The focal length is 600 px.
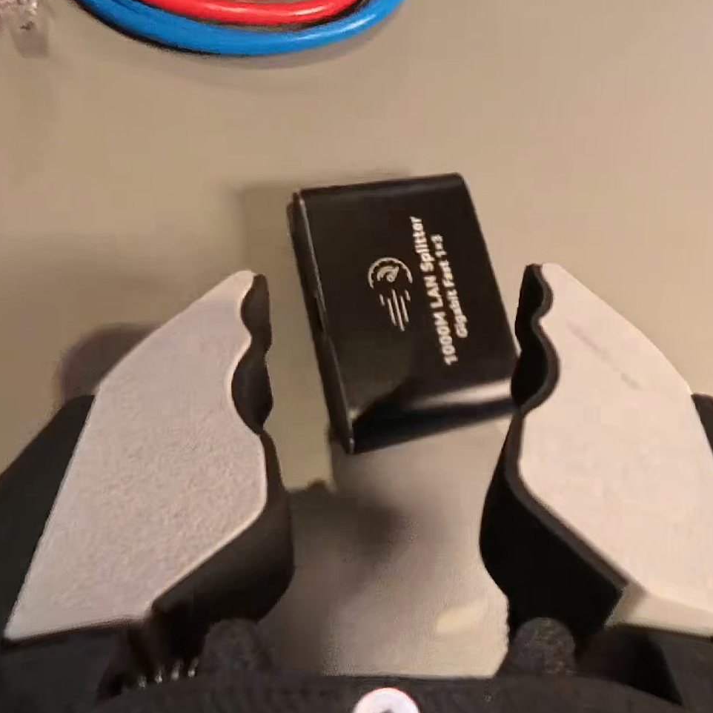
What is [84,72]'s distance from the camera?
0.611 ft

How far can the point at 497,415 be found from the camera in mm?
162

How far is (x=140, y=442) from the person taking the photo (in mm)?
86

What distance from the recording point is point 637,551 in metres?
0.068

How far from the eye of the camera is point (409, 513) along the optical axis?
171 millimetres

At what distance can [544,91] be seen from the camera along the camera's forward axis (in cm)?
21.2

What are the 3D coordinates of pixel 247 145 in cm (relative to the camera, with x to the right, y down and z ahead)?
(-3.4, -6.8, 18.9)

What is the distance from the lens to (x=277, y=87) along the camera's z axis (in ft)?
0.642

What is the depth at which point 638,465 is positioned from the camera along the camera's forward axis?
0.078 metres

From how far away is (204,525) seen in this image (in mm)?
74
